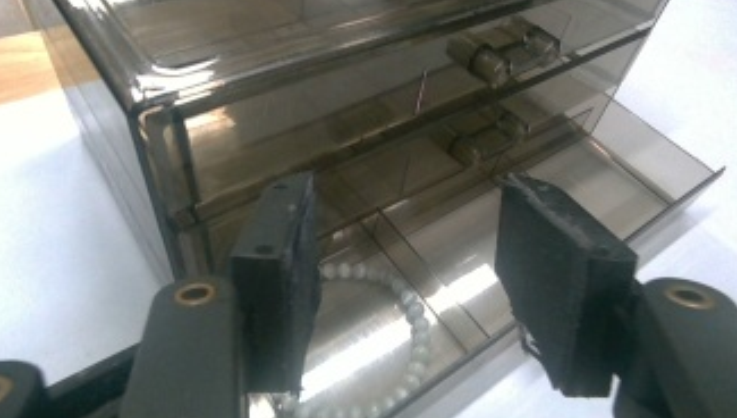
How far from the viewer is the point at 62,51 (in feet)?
0.493

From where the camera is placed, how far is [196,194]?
0.118 m

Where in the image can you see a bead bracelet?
(377, 344)

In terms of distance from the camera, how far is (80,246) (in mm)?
193

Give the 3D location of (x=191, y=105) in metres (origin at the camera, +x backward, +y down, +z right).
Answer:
(-0.102, -0.022, -0.037)

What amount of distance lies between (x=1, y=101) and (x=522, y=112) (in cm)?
27.8

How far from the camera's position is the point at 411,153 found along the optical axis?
0.166 m

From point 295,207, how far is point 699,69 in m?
0.369

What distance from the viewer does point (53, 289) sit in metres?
0.179

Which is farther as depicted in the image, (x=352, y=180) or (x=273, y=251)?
(x=352, y=180)

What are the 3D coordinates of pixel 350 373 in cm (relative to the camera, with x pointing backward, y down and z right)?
(-17.4, 5.8, -0.6)

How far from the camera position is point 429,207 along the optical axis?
0.221 meters

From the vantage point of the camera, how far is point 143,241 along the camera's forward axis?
0.171 meters

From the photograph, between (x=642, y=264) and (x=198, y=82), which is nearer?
(x=198, y=82)

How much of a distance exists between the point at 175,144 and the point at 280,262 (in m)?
0.048

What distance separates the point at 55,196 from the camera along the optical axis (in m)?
0.207

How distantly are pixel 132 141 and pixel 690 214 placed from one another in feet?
0.843

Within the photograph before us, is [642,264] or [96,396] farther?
[642,264]
